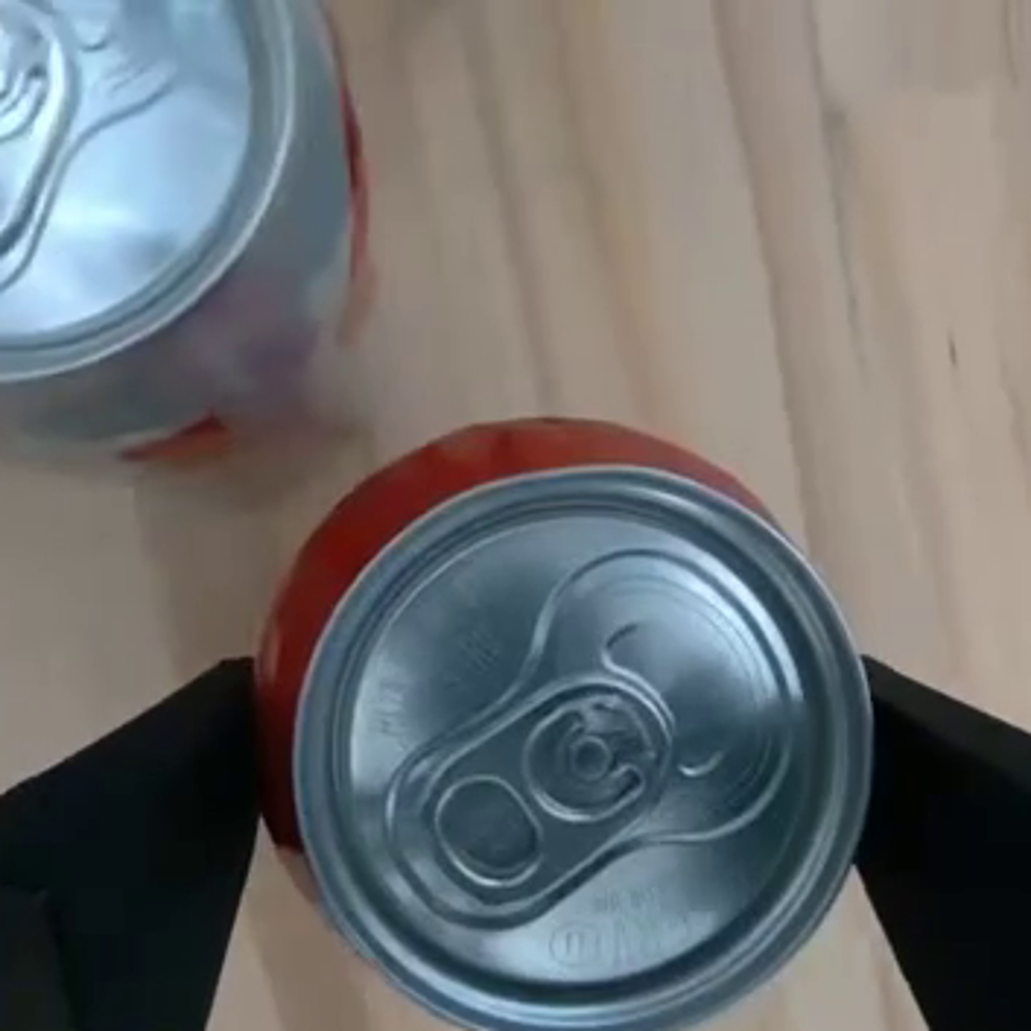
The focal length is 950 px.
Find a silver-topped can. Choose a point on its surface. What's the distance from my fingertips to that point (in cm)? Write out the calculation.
Where the fingertips would meet: pixel (554, 690), depth ≈ 10.9 cm
Silver-topped can: pixel (568, 696), depth ≈ 8.8 cm
Forward = object depth − fingertip depth = 8.8 − 10.9 = -2.1 cm
Right of the fingertips ≈ -0.1 cm
Down from the fingertips ≈ -0.3 cm
Straight-line distance = √(forward² + right² + down²) = √((-2.1)² + (-0.1)² + (-0.3)²) = 2.1 cm
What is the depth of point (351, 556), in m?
0.091
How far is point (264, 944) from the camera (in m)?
0.206
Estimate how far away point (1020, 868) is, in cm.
7.2
